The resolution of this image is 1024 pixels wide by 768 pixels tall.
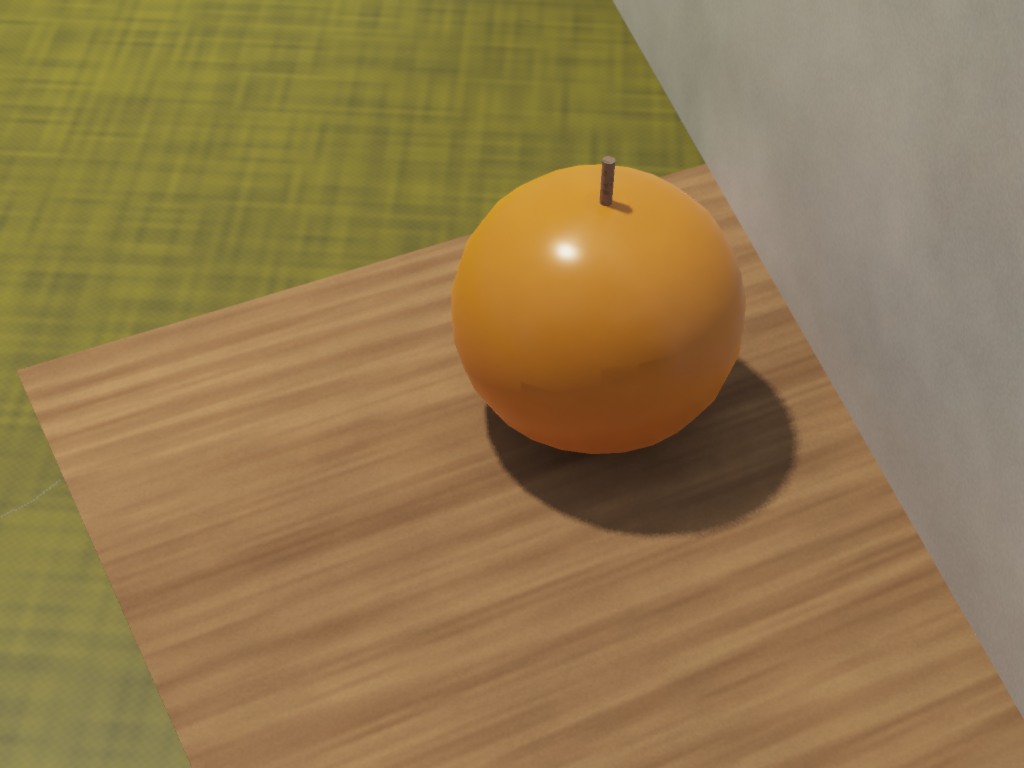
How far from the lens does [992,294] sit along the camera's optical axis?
308 mm

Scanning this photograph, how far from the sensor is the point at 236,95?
46.2 cm

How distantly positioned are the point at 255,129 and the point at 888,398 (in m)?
0.184

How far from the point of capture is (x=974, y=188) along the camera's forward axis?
12.11 inches

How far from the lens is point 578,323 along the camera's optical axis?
33.1 centimetres

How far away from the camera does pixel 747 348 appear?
0.394 meters

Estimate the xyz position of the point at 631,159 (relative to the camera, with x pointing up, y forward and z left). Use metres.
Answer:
(0.057, 0.446, -0.030)

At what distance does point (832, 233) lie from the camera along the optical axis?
373mm

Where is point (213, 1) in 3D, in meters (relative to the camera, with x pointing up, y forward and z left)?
(0.108, 0.496, 0.085)

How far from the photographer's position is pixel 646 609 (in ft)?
1.113

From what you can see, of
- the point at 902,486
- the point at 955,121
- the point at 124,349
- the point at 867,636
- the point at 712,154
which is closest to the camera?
the point at 955,121

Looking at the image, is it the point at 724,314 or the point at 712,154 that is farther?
the point at 712,154

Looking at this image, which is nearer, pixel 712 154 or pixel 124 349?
pixel 124 349

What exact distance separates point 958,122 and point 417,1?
22.5 centimetres

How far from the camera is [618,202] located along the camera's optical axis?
0.341 meters

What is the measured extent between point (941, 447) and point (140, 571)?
0.518 feet

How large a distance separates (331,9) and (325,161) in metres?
0.072

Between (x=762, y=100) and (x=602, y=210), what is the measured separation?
3.08 inches

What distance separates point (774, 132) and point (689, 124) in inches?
2.33

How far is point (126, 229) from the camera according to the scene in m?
0.421

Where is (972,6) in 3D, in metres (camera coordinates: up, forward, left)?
(0.064, 0.298, -0.078)

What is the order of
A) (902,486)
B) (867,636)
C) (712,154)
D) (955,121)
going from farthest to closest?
(712,154)
(902,486)
(867,636)
(955,121)

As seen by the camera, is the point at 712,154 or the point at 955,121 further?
the point at 712,154
